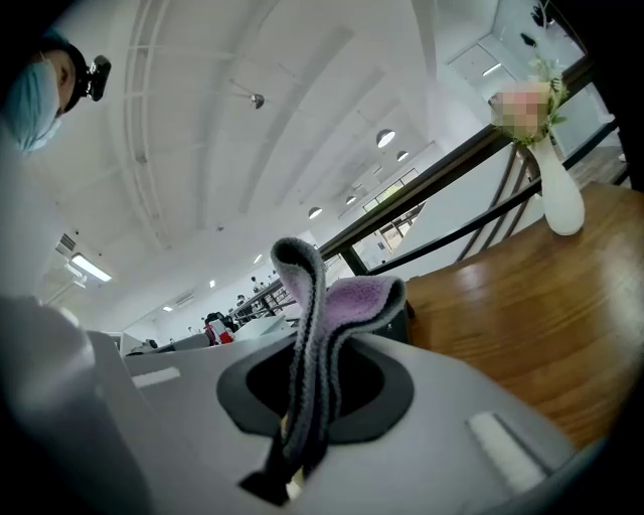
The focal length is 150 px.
If I drew a straight line from the spot at x=201, y=182 to the spot at x=195, y=189, how long would it be?
[A] 2.6 feet [B] 1.4 feet [C] 0.8 feet [D] 4.8 feet
-> C
Range to the spot at x=457, y=279?
[A] 1.9 feet [B] 0.8 feet [C] 0.5 feet [D] 1.2 feet
-> D
Estimate how far from the lens the spot at x=310, y=325 is.
[A] 0.8 feet [B] 1.3 feet [C] 0.5 feet [D] 0.3 feet
-> D
Compute the depth of the spot at x=201, y=182 in camera coordinates.
[A] 6.0 feet [B] 9.6 feet
-> B
what depth is the spot at x=236, y=174 at
[A] 21.6 feet [B] 40.8 feet [C] 11.4 feet
-> C
Report the depth value at the spot at x=221, y=190.
[A] 2.5 feet [B] 1.2 feet [C] 5.4 feet [D] 11.7 feet
-> D
What depth would a depth sensor at the camera report for the spot at x=454, y=272?
[A] 1.3 feet [B] 2.5 feet
-> A
